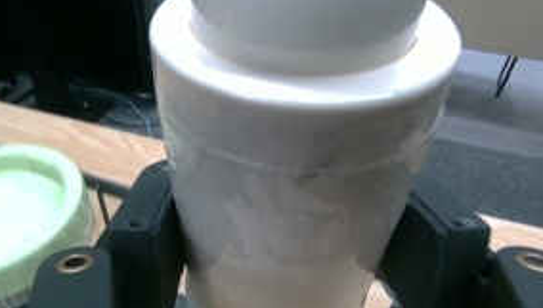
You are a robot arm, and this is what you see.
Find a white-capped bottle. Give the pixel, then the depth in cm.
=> (299, 163), 5.3 cm
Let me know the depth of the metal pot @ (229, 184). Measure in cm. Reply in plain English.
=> I can't answer that: there isn't a metal pot in the photo.
